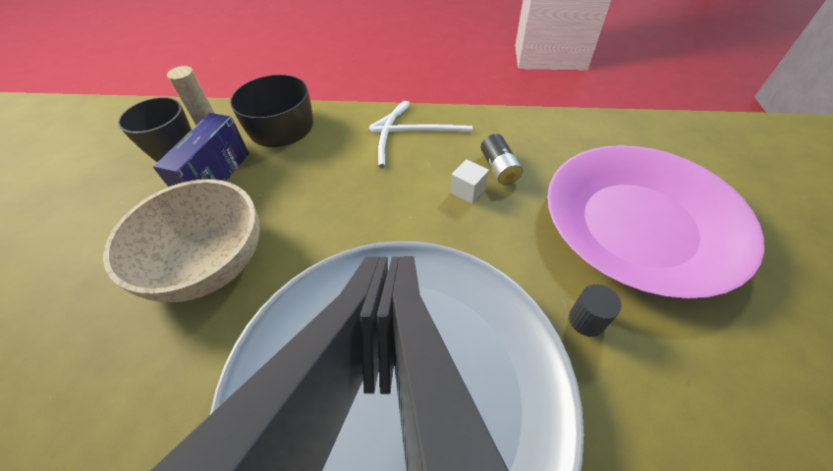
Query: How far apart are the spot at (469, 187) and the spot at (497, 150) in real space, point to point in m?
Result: 0.055
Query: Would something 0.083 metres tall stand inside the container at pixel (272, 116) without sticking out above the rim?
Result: no
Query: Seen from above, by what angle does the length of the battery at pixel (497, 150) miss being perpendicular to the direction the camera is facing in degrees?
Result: 76
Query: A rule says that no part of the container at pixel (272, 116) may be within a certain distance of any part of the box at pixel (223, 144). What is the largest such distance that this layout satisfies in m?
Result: 0.012
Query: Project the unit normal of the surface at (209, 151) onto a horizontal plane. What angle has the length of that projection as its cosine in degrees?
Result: 0
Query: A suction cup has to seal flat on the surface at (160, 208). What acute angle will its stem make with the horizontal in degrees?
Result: 11
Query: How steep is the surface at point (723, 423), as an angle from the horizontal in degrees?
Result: 0
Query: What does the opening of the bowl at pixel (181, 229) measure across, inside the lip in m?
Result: 0.108
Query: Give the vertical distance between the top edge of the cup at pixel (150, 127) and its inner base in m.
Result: 0.044
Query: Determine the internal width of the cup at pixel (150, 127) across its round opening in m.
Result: 0.058
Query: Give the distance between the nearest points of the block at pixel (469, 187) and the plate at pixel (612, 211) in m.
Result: 0.057
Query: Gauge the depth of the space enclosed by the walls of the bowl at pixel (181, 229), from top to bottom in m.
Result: 0.038
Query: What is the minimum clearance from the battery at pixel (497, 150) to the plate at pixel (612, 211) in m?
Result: 0.029
